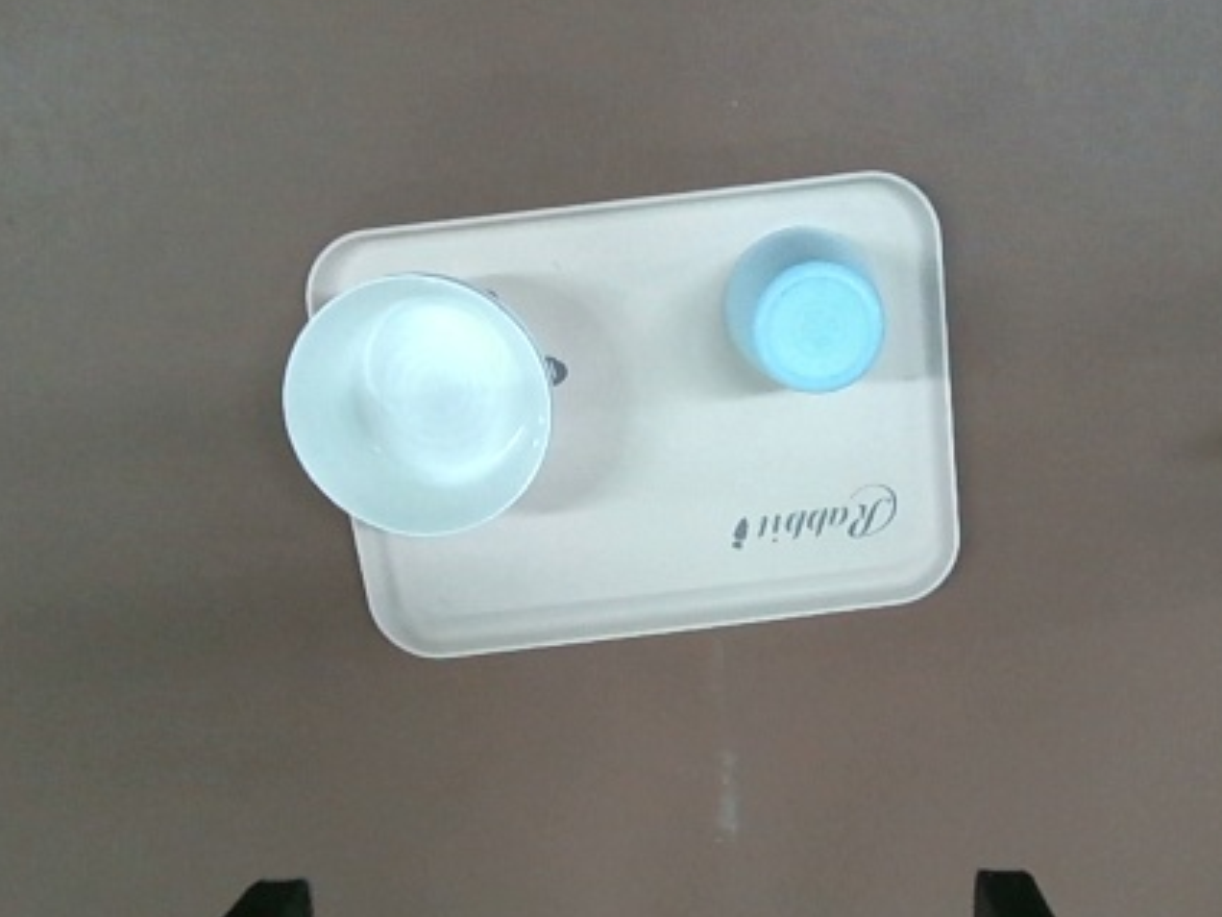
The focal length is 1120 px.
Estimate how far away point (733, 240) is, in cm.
54.3
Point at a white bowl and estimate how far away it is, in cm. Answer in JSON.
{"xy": [413, 382], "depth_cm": 53.8}
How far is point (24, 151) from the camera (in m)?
0.521
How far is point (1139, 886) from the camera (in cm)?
64.5
